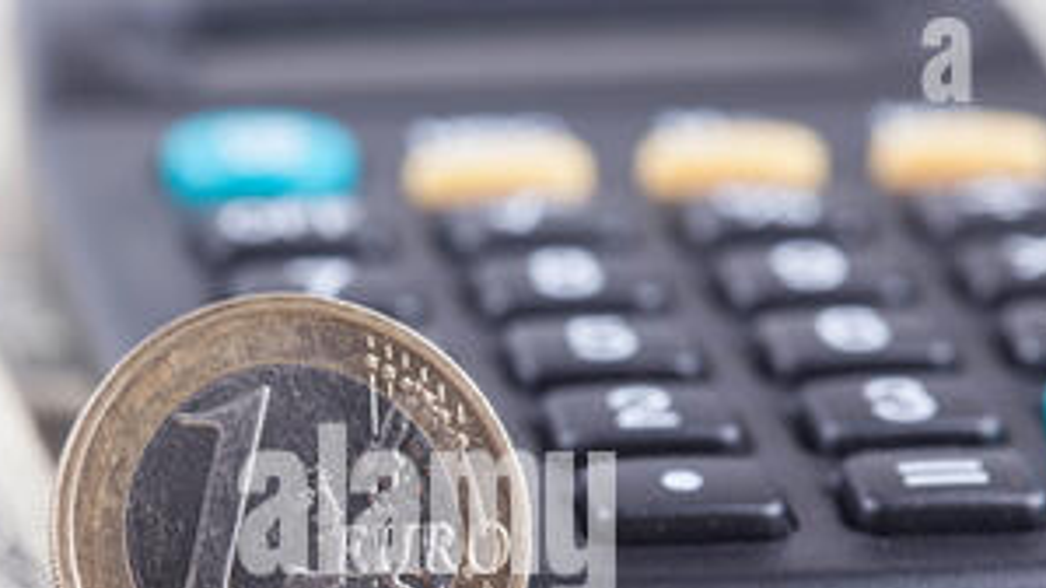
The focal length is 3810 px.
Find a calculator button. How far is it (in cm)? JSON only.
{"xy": [568, 285], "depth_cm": 23.3}
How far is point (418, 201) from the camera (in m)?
0.250
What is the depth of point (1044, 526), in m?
0.212
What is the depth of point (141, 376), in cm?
20.2
